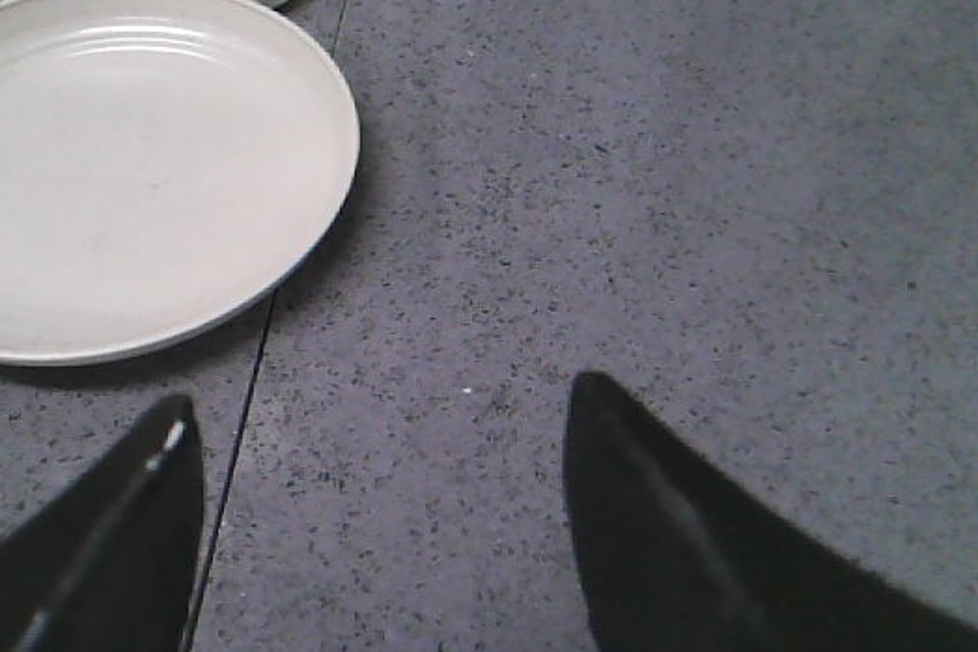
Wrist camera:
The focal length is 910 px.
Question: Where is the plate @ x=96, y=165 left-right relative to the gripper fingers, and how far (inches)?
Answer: left by 4.6

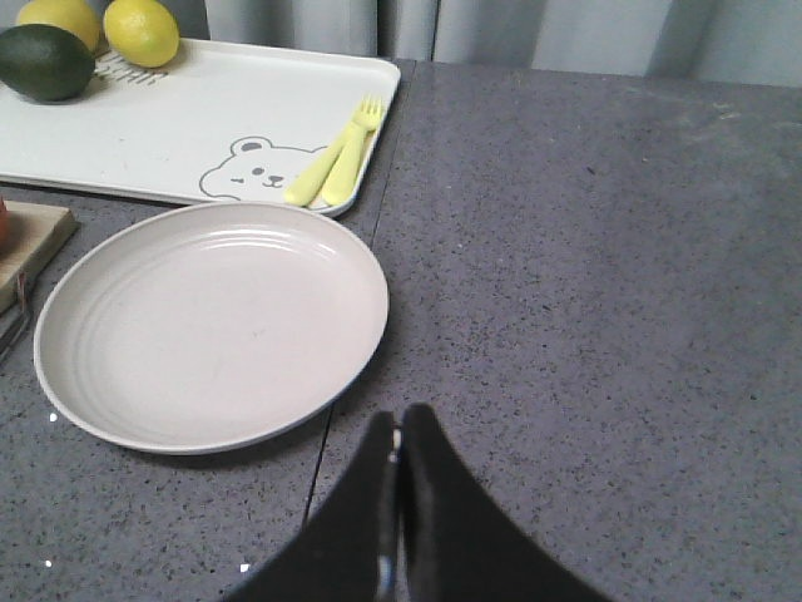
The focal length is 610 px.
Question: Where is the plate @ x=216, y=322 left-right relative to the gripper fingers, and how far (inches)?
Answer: left by 4.5

